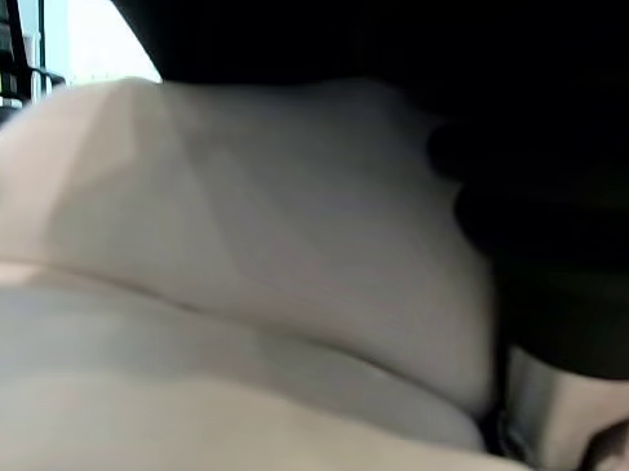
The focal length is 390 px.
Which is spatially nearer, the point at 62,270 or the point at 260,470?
the point at 260,470

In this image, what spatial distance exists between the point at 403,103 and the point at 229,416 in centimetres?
7.5

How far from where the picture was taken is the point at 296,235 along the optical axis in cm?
9.4

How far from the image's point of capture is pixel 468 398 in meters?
0.08

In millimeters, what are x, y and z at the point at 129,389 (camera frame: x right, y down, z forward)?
(-41, 34, 86)

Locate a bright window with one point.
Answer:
[91, 35]

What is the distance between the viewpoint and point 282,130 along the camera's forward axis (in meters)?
0.09

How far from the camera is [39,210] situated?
10.8 centimetres

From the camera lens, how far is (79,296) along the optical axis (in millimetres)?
103

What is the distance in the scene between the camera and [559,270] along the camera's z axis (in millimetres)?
60

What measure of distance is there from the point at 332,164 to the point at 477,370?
5.4 cm

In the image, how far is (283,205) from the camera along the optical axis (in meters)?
0.10

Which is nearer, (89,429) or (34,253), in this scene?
(89,429)

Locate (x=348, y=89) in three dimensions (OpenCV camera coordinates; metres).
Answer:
(0.007, -0.030, 0.085)

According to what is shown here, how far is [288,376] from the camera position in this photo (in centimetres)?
8.9
